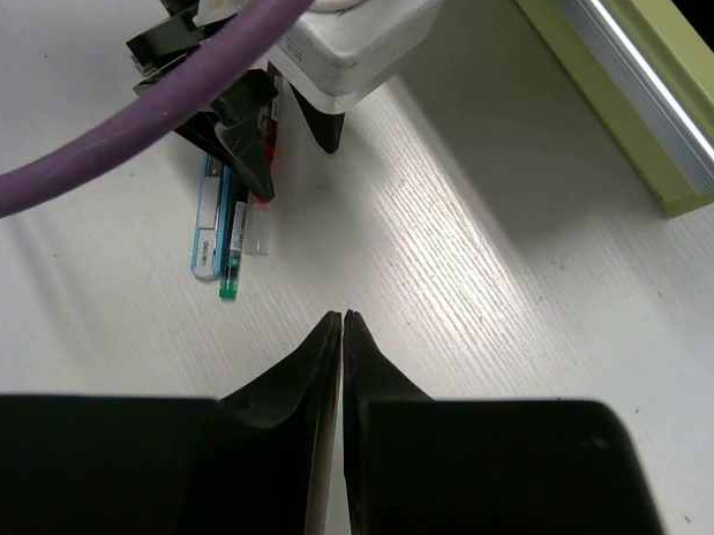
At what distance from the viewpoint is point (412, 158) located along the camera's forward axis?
28.0cm

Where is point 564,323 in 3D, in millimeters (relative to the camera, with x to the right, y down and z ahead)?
(121, 33, 261)

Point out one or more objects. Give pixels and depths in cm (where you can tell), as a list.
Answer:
- pens [227,238]: 27.5 cm
- purple cable [132,117]

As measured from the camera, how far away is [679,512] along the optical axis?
0.243 m

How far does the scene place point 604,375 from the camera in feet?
0.837

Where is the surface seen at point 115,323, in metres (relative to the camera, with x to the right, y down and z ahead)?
(-0.148, 0.034, 0.277)

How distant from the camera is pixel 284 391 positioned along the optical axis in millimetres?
84

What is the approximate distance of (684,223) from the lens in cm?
26.5

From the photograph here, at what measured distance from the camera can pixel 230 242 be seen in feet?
0.898

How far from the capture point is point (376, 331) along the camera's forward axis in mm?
267

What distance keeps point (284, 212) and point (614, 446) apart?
260 millimetres

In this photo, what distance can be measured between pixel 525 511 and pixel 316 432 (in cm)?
3.9

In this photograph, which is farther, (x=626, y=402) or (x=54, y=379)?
(x=54, y=379)

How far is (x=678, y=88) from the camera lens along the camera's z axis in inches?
5.42

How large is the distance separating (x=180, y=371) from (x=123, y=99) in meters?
0.182

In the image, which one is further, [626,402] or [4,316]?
[4,316]

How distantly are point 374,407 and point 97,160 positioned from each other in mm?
66

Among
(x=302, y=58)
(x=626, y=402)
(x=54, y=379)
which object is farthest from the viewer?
(x=54, y=379)
